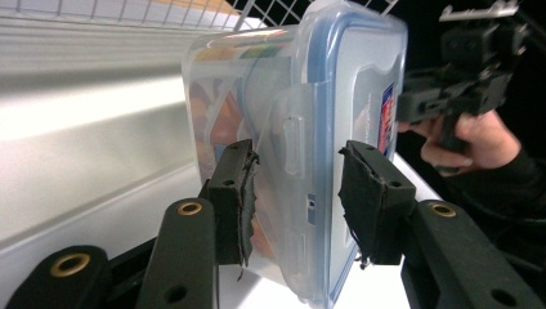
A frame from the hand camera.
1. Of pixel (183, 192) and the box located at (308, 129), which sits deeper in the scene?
Pixel (183, 192).
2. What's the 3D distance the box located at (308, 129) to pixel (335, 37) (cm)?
3.0 centimeters.
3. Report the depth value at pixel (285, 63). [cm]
9.6 centimeters.
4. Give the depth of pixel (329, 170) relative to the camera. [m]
0.098 meters.
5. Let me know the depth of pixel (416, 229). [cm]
6.8 centimeters.
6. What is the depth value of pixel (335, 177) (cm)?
10.8 centimeters.
